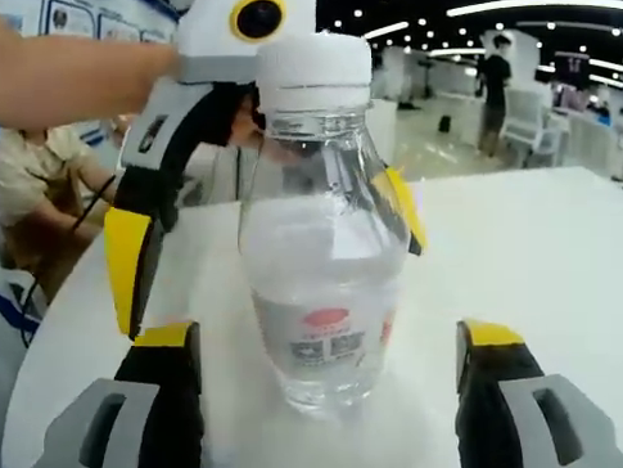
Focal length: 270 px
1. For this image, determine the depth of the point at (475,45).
roughly 334.3 centimetres
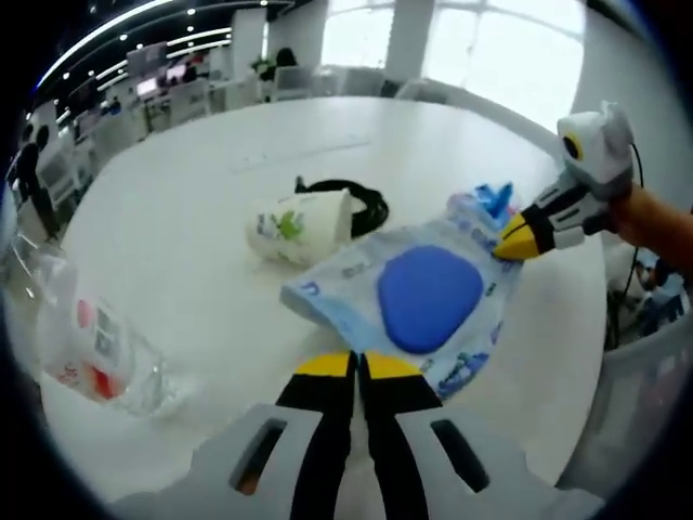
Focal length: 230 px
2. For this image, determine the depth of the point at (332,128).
roughly 50.4 centimetres
